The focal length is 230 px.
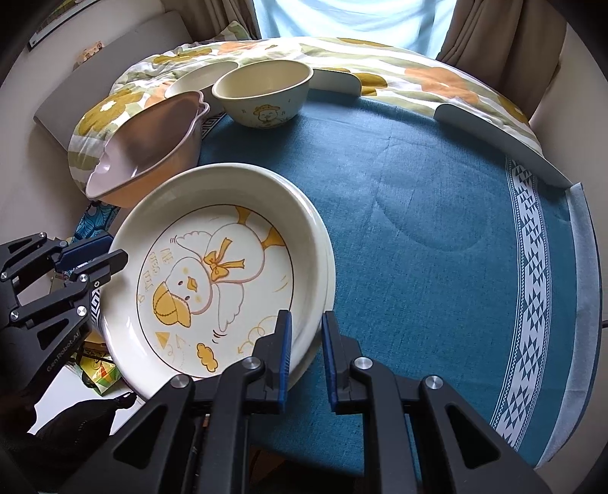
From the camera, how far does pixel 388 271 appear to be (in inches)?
6.61

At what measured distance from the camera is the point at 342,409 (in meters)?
0.065

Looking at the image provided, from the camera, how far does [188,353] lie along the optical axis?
0.440 feet

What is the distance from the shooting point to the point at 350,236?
0.180m

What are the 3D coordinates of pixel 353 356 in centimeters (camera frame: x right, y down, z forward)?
(1.8, 3.6, 8.2)

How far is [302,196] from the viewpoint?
0.450 ft

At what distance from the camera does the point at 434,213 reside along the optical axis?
183mm

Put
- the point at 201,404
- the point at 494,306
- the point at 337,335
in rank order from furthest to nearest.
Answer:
the point at 494,306 > the point at 337,335 > the point at 201,404

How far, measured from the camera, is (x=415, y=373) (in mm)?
140

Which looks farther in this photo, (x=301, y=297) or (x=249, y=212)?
(x=249, y=212)

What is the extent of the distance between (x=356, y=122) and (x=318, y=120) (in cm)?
4.4

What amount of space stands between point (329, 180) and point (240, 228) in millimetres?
92

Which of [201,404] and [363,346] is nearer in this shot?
[201,404]

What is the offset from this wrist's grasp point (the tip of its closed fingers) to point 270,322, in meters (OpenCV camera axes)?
(-0.022, 0.000, 0.006)

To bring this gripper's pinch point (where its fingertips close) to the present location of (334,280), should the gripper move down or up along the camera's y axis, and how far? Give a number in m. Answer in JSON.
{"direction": "up", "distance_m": 0.026}

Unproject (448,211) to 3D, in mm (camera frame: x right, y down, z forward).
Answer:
(130, -45, 184)

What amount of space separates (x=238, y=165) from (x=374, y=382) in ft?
0.514

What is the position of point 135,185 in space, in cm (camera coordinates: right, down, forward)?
(-15.3, -6.7, 16.2)

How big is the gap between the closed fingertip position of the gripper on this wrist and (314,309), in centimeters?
2.0

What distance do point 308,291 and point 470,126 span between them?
292 mm

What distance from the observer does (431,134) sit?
0.720ft

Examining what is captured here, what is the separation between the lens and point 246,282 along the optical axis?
0.146 m

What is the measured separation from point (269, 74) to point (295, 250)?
9.71 inches

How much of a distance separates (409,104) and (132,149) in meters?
0.374

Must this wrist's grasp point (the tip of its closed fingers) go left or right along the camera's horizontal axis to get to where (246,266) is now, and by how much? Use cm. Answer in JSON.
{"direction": "left", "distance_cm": 4.0}

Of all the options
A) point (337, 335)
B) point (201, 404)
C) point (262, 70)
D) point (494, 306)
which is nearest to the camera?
point (201, 404)

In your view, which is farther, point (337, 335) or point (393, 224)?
point (393, 224)
